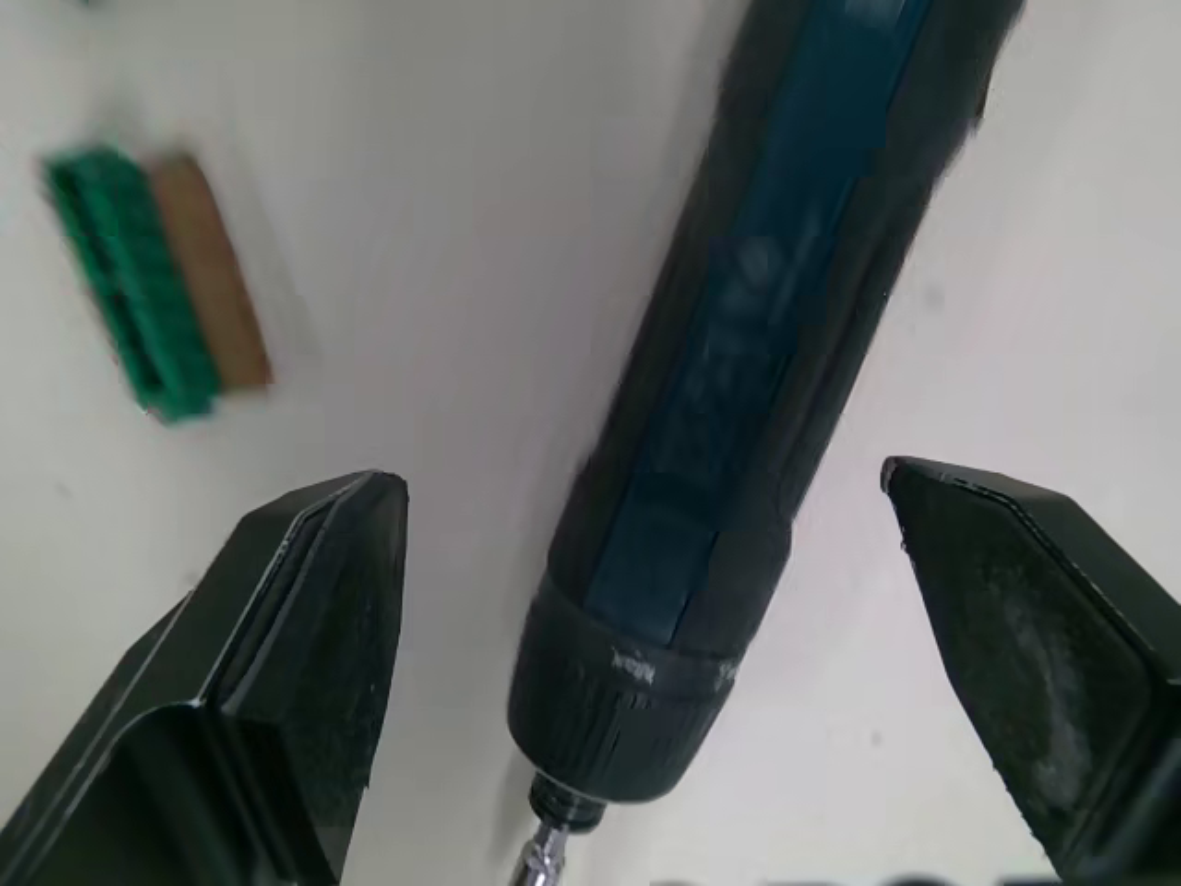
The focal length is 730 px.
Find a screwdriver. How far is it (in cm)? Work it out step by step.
Pixel: (775, 349)
Edges: (626, 364), (830, 440)
Size in the image = sqrt((830 - 626)^2 + (440 - 364)^2) = 218 px
Physical size ≈ 3.5 cm
Distance = focal length * physical size / size in the image = 730 * 3.5 / 218 = 11.7 cm
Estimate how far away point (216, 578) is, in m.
0.066
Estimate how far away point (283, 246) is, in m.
0.138
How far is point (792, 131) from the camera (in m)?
0.104
